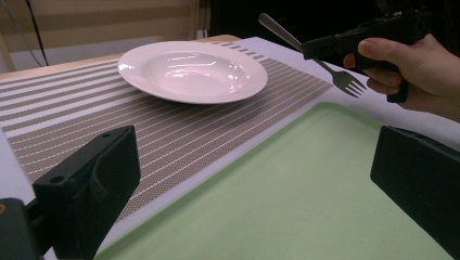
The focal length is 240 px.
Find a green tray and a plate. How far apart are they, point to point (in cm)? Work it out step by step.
Green tray: pixel (293, 204), depth ≈ 21.0 cm
Plate: pixel (192, 73), depth ≈ 39.2 cm
Gap in the image plane ≈ 20.1 cm
Depth gap = 39.2 − 21.0 = 18.2 cm
Distance = √(gap in the image plane² + depth gap²) = √(20.1² + 18.2²) = 27.1 cm
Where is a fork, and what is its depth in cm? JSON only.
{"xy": [348, 83], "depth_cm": 33.3}
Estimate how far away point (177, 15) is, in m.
1.751
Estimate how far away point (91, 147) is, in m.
0.071
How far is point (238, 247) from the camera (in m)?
0.173
